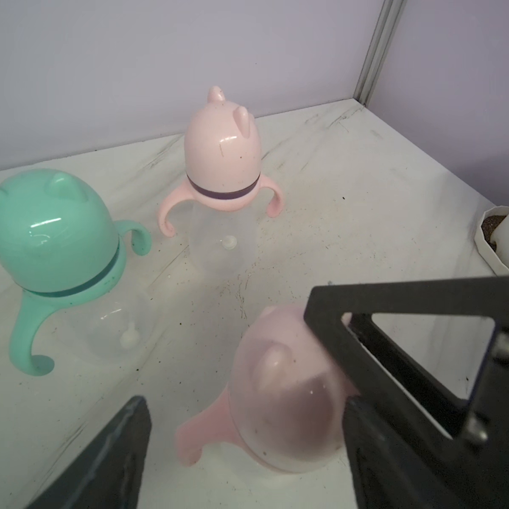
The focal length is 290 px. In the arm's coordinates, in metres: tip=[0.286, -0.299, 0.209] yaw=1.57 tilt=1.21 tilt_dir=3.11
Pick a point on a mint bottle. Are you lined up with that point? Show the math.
Mint bottle: pixel (53, 238)
Spot straight below the gripper: (244, 438)
Error right in the picture ≈ -0.110 m
Error up in the picture ≈ 0.086 m
Picture right, in the arm's axes = (cos(yaw), sin(yaw)) = (cos(1.57), sin(1.57)) = (0.001, 1.000)
Picture up, in the arm's axes = (-sin(yaw), cos(yaw)) = (-1.000, 0.001)
Move = error right · picture right + error up · picture up = -0.110 · (0.001, 1.000) + 0.086 · (-1.000, 0.001) = (-0.086, -0.110) m
Target = tip + move = (0.286, -0.299) + (-0.086, -0.110) = (0.200, -0.409) m
Distance to move = √((-0.086)² + (-0.110)²) = 0.140 m
Lined up (within 0.02 m)? 0.140 ≥ 0.02, so no
